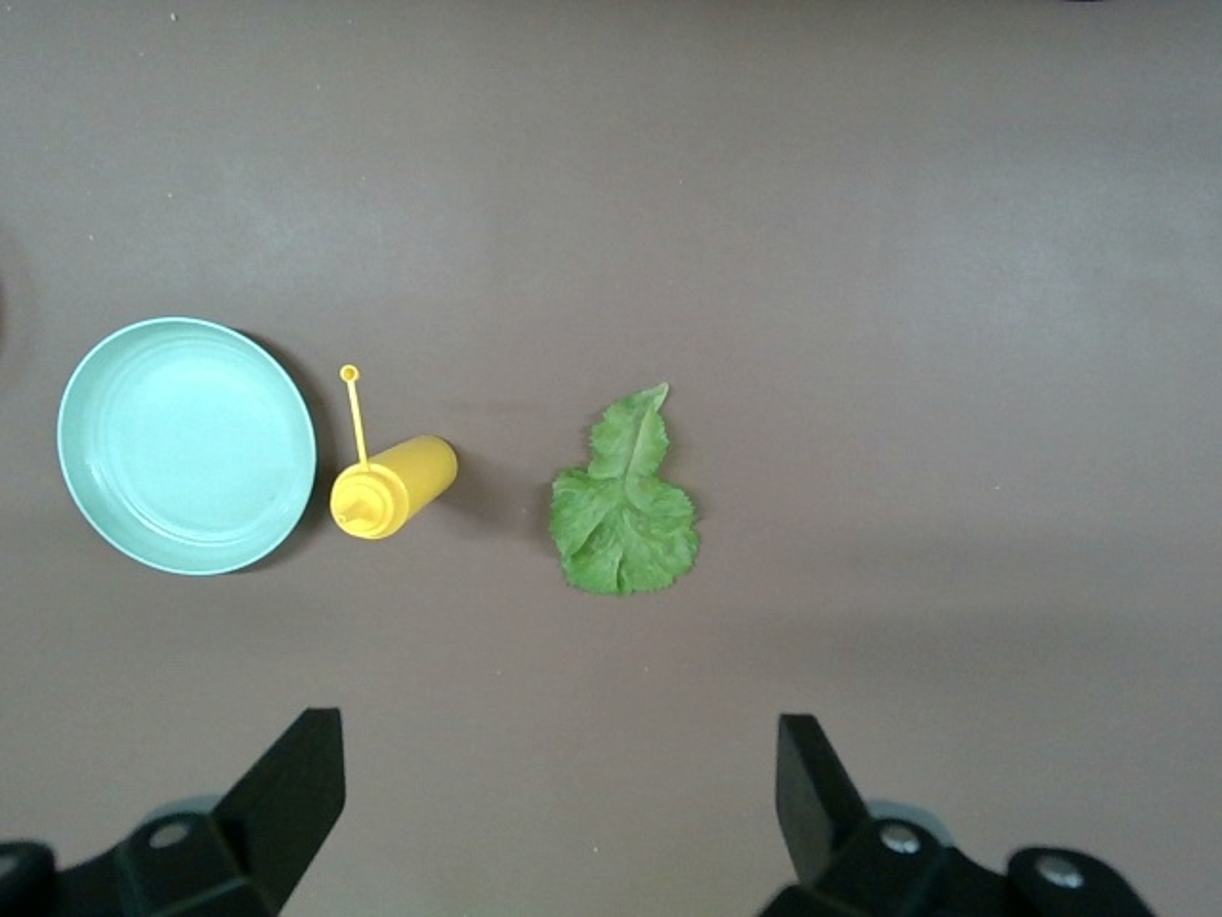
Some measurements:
If the arm is centered on the leaf and needs to be centered on the yellow squeeze bottle at (392, 486), does it move left or right in the camera view? Left.
With pixel x growing to the right, is the x of the yellow squeeze bottle at (392, 486) minus the x of the leaf positive or negative? Negative.
If you swept your gaze across the photo from one side edge to the other, which edge, left or right, should you start from to reach the mint-green plate at (188, 457) as early as possible? Left.
